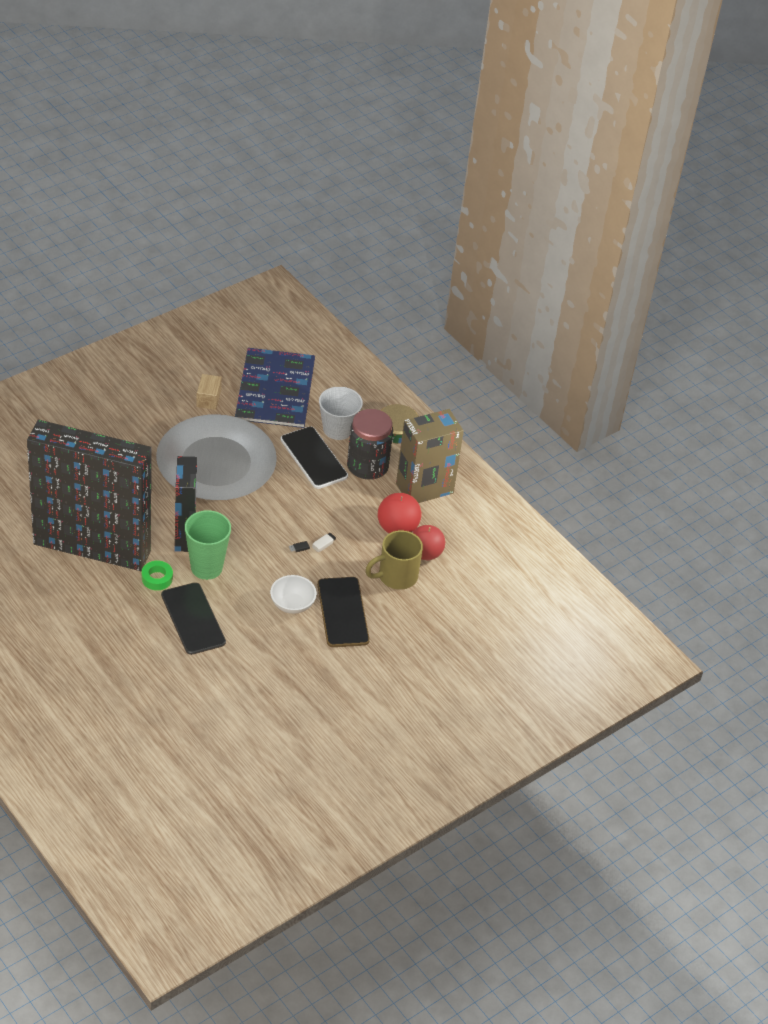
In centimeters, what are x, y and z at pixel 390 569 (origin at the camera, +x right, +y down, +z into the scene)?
(1.2, 10.6, 372.7)

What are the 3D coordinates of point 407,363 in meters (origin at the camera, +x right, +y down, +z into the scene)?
(0.060, -0.382, 5.207)

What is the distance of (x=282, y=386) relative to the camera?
4089 millimetres

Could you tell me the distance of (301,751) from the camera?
3.490 meters

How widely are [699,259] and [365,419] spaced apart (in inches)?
78.95

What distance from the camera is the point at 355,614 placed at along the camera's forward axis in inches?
145.63

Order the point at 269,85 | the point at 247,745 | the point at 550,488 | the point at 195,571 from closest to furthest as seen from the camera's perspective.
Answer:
the point at 247,745
the point at 195,571
the point at 550,488
the point at 269,85

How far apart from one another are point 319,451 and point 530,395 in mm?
1239

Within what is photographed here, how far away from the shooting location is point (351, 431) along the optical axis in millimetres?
3886

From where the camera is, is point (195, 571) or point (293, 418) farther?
point (293, 418)

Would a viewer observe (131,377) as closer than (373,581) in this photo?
No

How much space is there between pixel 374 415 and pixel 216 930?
110.7 centimetres

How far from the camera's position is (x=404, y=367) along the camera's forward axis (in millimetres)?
5195

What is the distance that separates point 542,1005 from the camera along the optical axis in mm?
3976

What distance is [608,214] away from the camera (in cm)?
454.4

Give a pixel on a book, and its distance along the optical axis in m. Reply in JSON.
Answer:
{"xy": [275, 387], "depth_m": 4.086}

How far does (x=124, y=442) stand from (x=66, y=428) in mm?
108

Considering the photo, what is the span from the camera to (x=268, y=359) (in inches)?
163.00

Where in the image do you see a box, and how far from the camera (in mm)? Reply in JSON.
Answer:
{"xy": [429, 456], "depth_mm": 3825}
